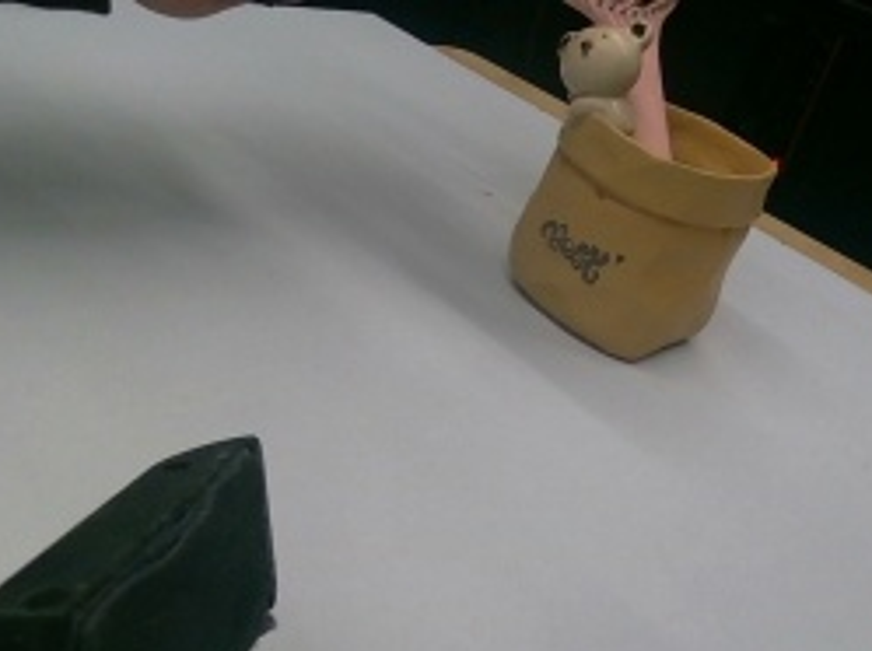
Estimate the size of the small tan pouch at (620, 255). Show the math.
Actual span: about 10.1 cm
Endpoints: (581, 337), (689, 113)
Span in pixels = sqrt((689 - 581)^2 + (337 - 113)^2) = 249 px
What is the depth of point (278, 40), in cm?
49.8
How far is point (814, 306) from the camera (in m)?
0.384
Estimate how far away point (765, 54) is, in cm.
174.8
